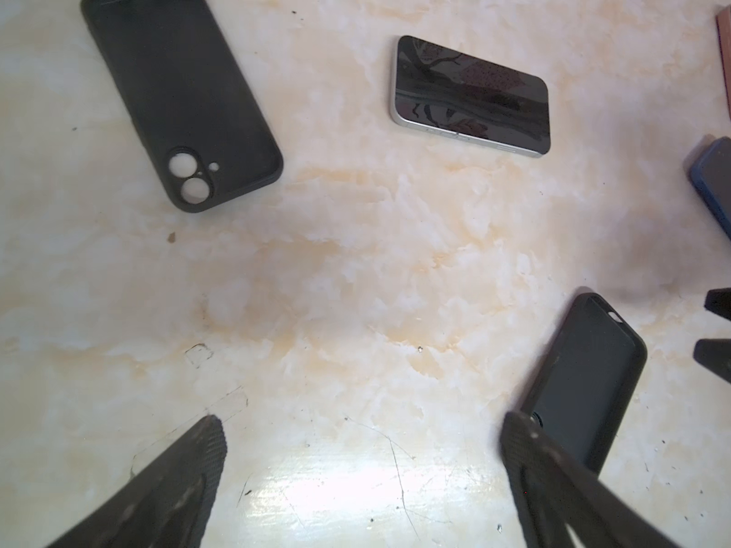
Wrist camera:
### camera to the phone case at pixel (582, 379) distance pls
9.6 inches

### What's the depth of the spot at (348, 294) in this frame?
8.3 inches

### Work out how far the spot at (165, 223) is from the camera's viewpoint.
7.4 inches

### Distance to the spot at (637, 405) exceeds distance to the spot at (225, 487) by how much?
3.2 inches

